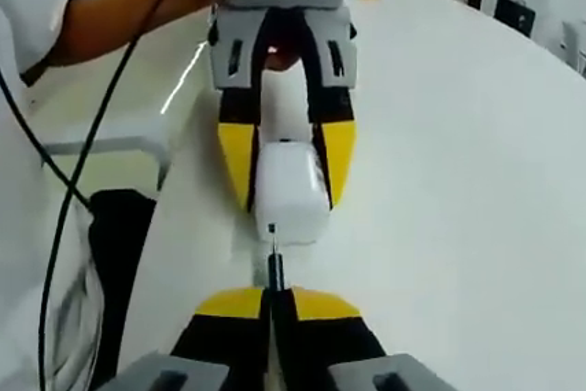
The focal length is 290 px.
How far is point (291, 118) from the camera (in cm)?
25.0
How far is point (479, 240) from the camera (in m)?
0.152
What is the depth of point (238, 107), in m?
0.164
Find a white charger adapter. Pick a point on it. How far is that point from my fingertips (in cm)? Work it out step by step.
Where the fingertips would meet: pixel (301, 281), depth ~ 12.8 cm
White charger adapter: pixel (293, 205), depth ~ 13.7 cm
Forward = object depth - fingertip depth = 13.7 - 12.8 = 0.9 cm
Right of the fingertips ~ -0.4 cm
Down from the fingertips ~ -3.6 cm
Total distance = sqrt(forward**2 + right**2 + down**2) = sqrt(0.9**2 + (-0.4)**2 + (-3.6)**2) = 3.7 cm
